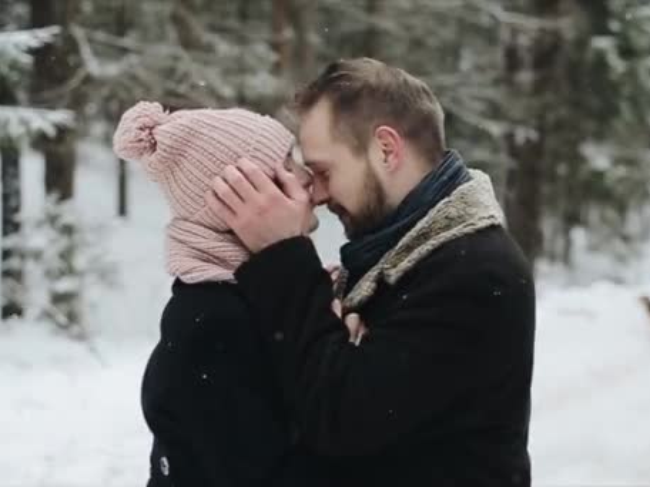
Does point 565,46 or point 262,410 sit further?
point 565,46

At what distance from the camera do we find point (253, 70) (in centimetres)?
1851

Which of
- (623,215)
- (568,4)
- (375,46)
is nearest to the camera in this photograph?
(568,4)

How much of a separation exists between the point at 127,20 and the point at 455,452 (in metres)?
18.9

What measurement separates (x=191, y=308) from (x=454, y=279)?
59 centimetres

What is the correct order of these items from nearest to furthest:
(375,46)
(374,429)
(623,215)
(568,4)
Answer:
(374,429)
(568,4)
(375,46)
(623,215)

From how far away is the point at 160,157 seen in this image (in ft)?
7.95

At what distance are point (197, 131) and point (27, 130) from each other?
9.43 m

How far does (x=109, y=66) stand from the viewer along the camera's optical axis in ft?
49.9

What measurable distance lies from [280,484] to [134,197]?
37.3m

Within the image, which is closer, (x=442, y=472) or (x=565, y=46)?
(x=442, y=472)

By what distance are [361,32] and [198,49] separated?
669 centimetres

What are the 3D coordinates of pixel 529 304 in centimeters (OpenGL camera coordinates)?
(48, -14, -241)

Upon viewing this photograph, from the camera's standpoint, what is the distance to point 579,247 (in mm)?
36814

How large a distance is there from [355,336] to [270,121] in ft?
1.77

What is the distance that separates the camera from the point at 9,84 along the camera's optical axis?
13059 mm

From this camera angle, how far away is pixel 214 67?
16722 mm

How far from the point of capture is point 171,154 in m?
2.41

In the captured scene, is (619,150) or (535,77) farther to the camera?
(619,150)

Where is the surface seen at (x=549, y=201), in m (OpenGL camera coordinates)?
(5.42, 1.02, -24.96)

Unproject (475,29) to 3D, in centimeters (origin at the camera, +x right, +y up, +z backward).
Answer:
(398, 568, -2733)

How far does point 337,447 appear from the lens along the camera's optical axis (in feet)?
7.29

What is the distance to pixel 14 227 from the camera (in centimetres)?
1538
